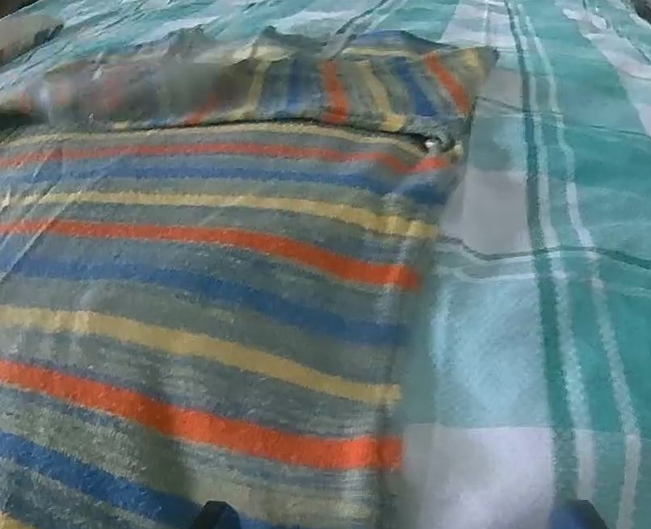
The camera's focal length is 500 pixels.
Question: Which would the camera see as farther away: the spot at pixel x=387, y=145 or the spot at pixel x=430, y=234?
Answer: The spot at pixel x=387, y=145.

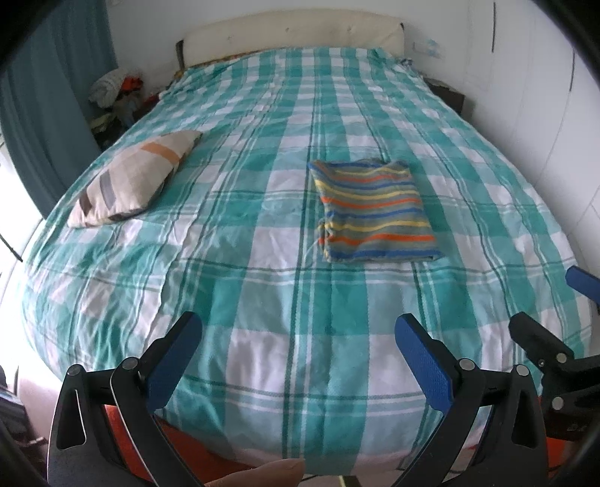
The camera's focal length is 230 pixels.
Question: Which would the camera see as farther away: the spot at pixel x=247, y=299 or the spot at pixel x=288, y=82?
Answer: The spot at pixel x=288, y=82.

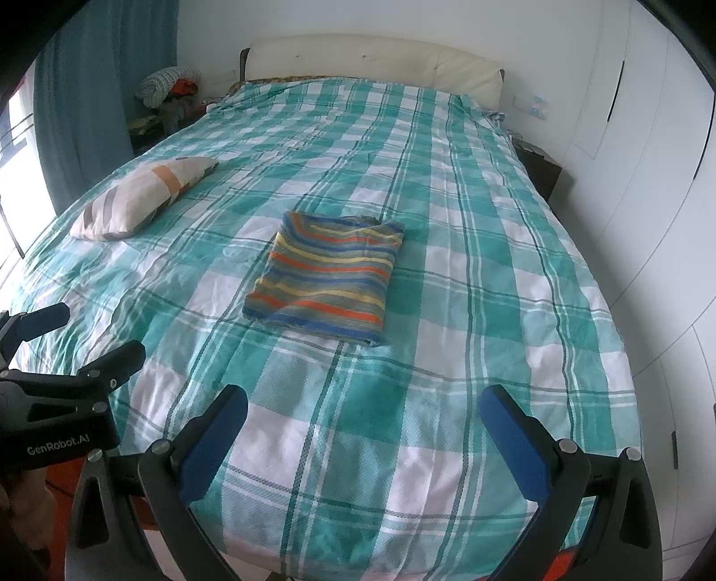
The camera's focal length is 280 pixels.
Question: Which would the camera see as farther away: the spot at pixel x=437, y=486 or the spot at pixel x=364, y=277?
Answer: The spot at pixel x=364, y=277.

